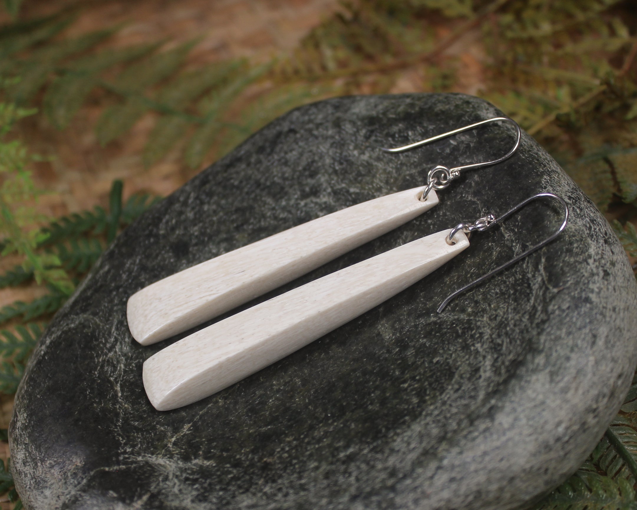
**Depth of the bone earring at x=305, y=314 from the viewer? In mm, please. No need to be exact. Leave out the unit.**
110

**What's the overall length of the bone earring at x=305, y=314? In mm, please. No need to be exact. Leave out the unit.**
66

**How wide should I open the fingers to get around the bone earring at x=305, y=314? In mm, please. No need to be exact. Leave out the unit.**
7

**What's the distance to the silver ear wire hook at x=451, y=174 from the camera position? In mm, please. No need to be exact. Leave out the unit.**
119

